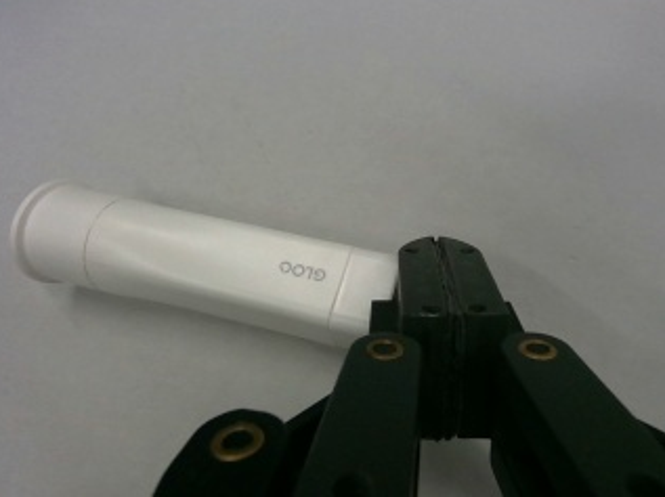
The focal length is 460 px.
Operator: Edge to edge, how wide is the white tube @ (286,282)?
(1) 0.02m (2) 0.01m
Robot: 1
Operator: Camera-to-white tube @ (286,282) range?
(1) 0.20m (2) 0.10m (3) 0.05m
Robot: 2
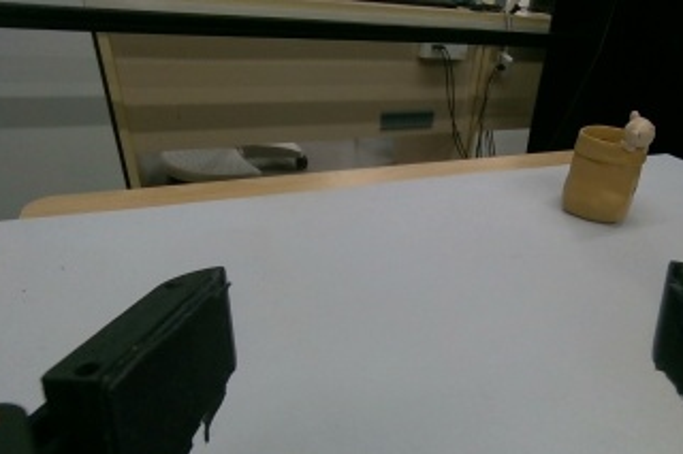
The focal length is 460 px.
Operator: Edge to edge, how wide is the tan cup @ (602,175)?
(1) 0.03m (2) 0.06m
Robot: 2
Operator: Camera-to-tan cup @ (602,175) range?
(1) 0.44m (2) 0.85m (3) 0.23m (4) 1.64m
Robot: 1
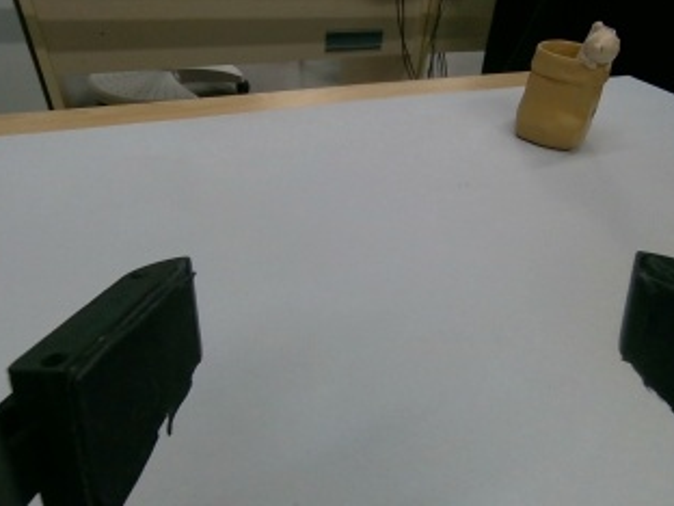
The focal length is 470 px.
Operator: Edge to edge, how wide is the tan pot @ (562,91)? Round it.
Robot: 0.06m
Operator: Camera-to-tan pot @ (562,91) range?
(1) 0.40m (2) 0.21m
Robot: 1
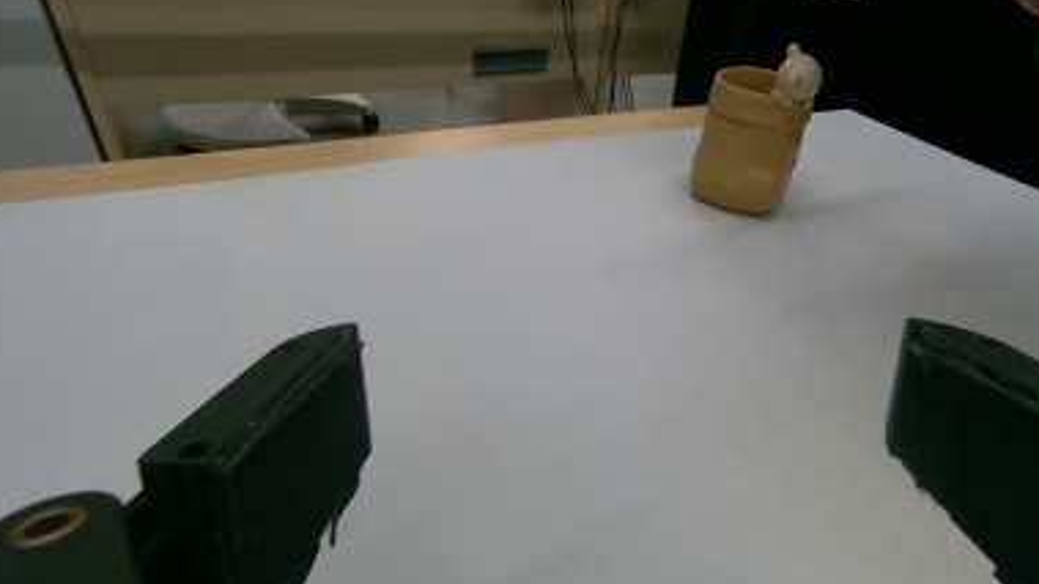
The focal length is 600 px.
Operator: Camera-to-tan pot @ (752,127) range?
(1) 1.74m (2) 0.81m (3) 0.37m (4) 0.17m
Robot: 3
